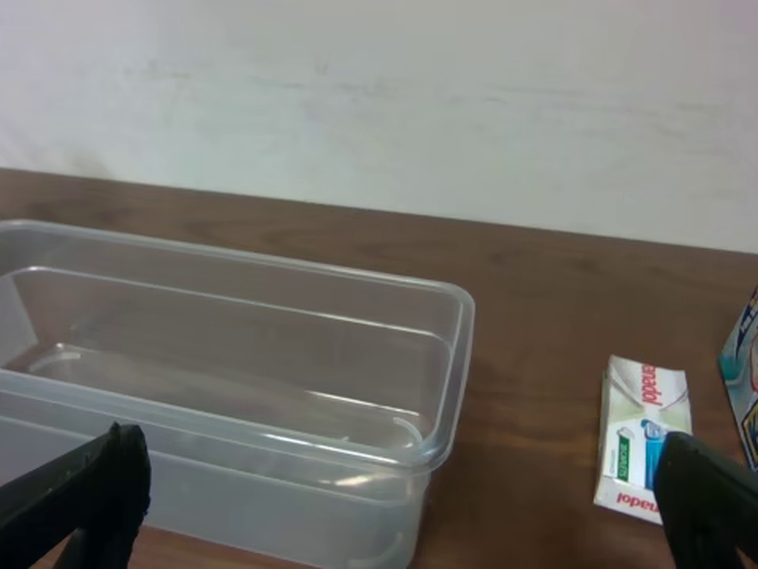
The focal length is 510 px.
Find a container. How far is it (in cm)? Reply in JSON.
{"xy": [281, 364], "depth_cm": 34.8}
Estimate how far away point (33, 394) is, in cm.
21.9
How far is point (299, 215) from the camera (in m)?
0.610
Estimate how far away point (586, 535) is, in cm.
27.1
